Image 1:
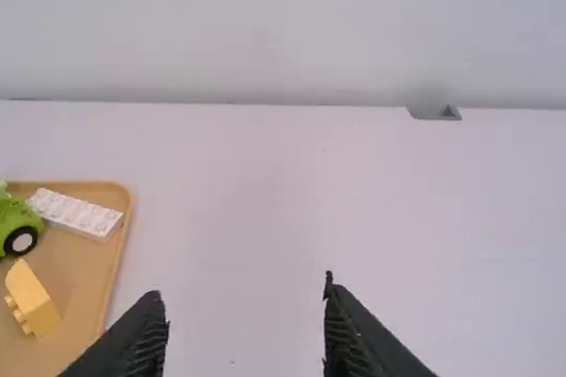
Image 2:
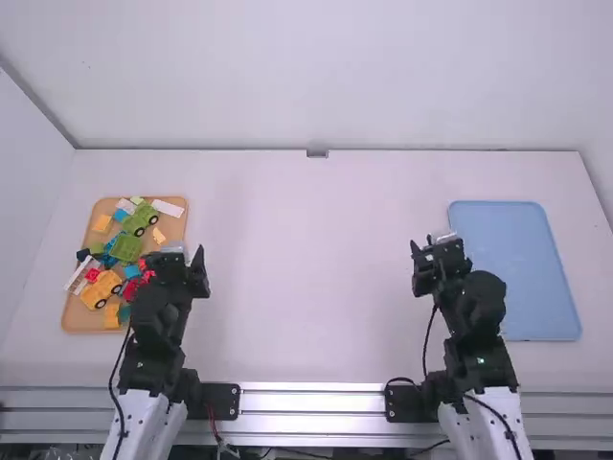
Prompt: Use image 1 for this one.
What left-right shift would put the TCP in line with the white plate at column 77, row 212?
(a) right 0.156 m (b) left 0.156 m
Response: (b)

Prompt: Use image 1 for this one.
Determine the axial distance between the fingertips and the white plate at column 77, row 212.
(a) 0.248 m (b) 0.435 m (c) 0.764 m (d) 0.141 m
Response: (a)

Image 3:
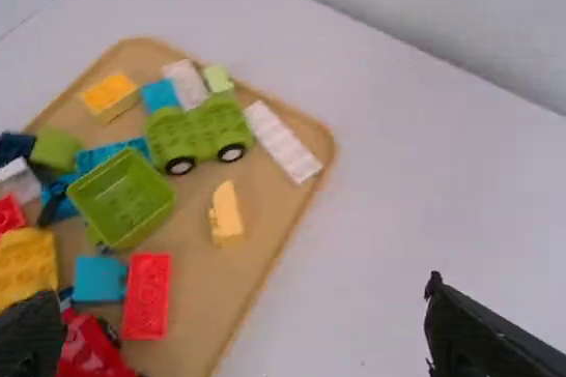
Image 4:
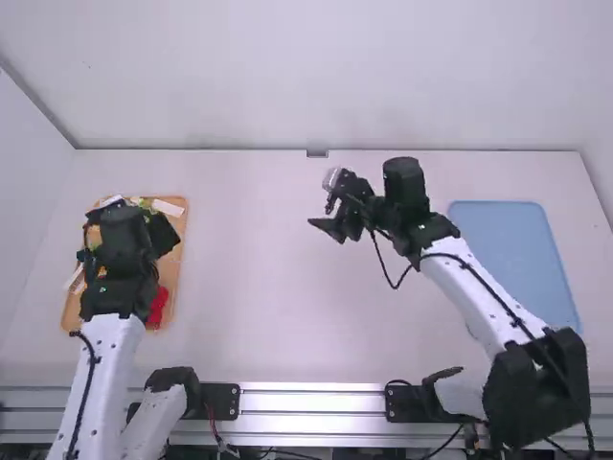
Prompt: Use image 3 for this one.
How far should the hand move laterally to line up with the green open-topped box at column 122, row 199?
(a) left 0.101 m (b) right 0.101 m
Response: (a)

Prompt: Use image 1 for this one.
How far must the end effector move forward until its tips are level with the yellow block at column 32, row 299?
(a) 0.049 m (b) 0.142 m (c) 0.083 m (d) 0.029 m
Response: (b)

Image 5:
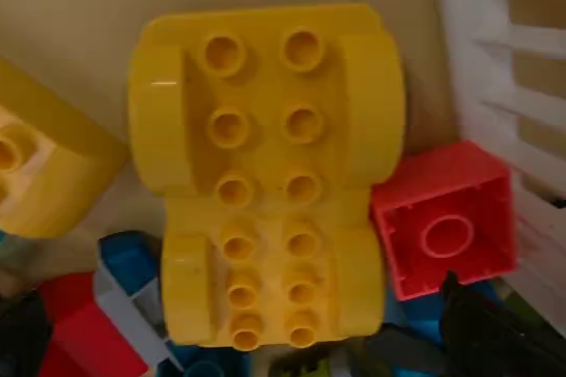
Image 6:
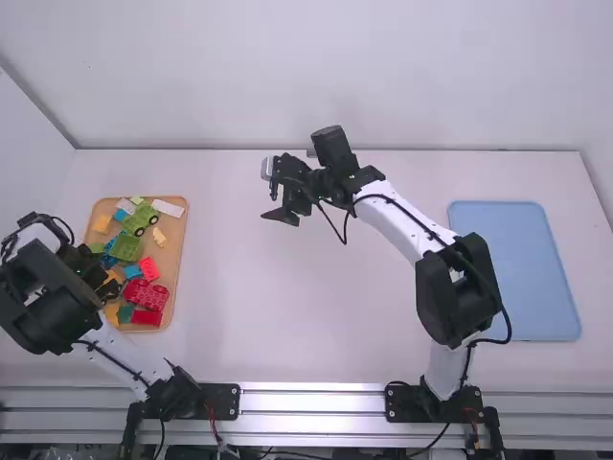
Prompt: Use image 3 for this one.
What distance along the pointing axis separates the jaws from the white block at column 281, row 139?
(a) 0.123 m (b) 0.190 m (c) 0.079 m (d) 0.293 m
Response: (d)

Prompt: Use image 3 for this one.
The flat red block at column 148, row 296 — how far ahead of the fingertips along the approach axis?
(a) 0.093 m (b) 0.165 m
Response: (b)

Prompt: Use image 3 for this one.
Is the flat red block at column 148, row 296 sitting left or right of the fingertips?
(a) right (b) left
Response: (b)

